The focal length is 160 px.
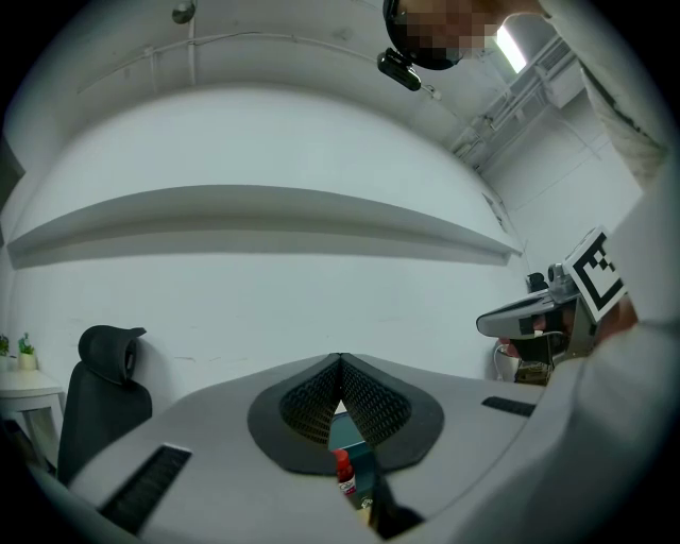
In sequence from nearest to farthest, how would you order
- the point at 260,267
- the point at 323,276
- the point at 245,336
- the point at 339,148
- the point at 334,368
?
1. the point at 334,368
2. the point at 245,336
3. the point at 260,267
4. the point at 323,276
5. the point at 339,148

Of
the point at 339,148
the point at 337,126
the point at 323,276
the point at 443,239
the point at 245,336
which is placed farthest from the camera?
the point at 443,239

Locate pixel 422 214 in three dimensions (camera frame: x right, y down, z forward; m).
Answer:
(0.379, -0.270, 0.666)

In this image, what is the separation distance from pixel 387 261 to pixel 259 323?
558 mm

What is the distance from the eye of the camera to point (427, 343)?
24.70 inches

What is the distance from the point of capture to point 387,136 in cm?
92.8

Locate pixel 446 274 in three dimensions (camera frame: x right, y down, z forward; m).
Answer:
(0.620, 0.012, 0.830)

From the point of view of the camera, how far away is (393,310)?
62.2cm

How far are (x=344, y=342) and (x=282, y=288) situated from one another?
0.908ft

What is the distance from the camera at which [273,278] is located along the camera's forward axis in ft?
1.67

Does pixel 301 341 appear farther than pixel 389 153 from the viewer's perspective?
No

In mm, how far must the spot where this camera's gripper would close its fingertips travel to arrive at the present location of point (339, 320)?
440

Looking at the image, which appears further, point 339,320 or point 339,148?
point 339,148

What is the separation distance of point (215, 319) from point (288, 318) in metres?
0.23

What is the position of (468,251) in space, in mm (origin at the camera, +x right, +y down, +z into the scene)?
(987, -165, 1038)

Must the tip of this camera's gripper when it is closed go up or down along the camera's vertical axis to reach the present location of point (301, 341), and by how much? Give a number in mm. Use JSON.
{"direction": "down", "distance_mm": 163}

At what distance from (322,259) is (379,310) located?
0.29 metres

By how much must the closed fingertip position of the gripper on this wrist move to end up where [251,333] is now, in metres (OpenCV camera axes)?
(-0.274, 0.129, 0.320)

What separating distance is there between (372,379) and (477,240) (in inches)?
56.39

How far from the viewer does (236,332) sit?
41.5 cm

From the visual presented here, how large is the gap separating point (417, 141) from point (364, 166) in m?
1.10

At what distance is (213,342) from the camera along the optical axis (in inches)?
14.93

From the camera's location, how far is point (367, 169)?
63.6 centimetres

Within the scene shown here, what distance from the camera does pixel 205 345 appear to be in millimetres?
368

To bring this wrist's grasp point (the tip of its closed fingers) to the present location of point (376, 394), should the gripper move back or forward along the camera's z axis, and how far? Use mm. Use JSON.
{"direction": "back", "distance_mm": 40}

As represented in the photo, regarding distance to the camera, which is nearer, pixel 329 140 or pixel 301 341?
pixel 301 341

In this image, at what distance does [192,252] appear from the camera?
17.14 inches
